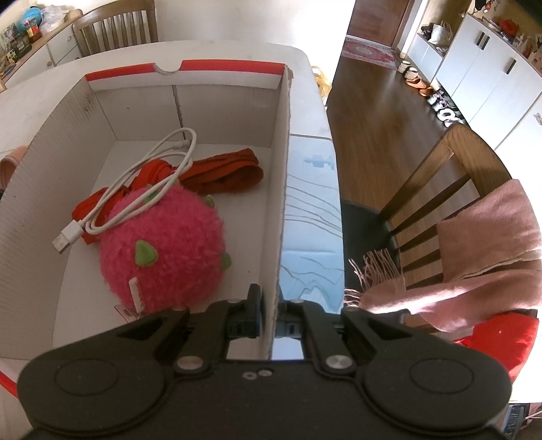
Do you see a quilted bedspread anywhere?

No

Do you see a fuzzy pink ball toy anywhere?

Yes

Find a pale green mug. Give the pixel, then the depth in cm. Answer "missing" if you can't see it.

missing

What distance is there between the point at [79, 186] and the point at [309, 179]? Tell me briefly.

About 25cm, straight-line.

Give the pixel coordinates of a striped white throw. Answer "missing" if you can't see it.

missing

